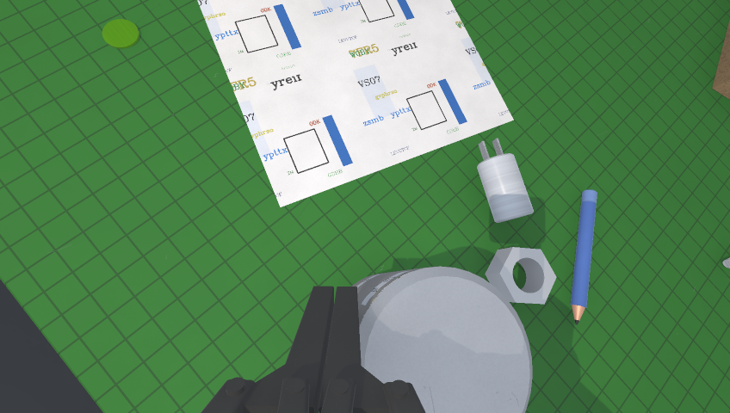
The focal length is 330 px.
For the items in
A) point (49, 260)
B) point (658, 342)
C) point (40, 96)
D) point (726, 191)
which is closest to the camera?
point (49, 260)

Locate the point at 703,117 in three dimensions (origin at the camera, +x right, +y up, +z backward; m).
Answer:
(0.332, 0.087, -0.326)

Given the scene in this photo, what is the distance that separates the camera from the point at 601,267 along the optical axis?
10.64 inches

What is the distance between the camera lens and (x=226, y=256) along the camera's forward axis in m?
0.224

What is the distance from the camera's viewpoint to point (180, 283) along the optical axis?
21.6 cm

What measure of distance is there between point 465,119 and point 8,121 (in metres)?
0.326

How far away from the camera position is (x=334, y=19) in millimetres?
280

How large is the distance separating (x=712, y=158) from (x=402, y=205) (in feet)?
1.022

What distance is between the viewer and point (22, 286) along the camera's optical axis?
0.660 ft

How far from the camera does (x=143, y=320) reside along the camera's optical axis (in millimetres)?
208

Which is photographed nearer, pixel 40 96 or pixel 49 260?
pixel 49 260

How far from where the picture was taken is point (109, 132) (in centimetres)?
22.9

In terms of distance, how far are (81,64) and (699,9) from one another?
0.589m

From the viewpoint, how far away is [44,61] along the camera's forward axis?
233mm

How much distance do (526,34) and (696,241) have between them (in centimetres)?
23.8

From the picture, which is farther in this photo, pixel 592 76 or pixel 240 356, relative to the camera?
pixel 592 76

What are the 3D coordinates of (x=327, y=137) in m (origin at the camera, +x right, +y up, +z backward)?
(-0.029, 0.053, -0.255)
